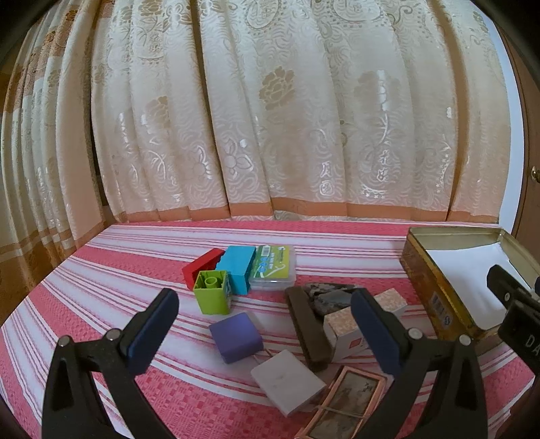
Out of the cream patterned curtain at (276, 110) and the pink-and-white striped cloth at (111, 270), closest to the camera is the pink-and-white striped cloth.
The camera sees the spot at pixel (336, 126) at a depth of 31 cm.
Comparing the spot at pixel (325, 373) and the green label at (274, 267), the smaller distance from the camera belongs to the spot at pixel (325, 373).
Between the spot at pixel (289, 80) and the spot at pixel (140, 231), the one that lies farther from the camera is the spot at pixel (140, 231).
In the real scene, the cream patterned curtain at (276, 110) and the green label at (274, 267) are separated by 29 cm, point to point.
The pink-and-white striped cloth at (111, 270) and the spot at pixel (289, 80) sit about 46 cm from each other.
In camera coordinates, the spot at pixel (299, 242) has a depth of 34 cm.
The depth at the spot at pixel (382, 112) is 28 cm.
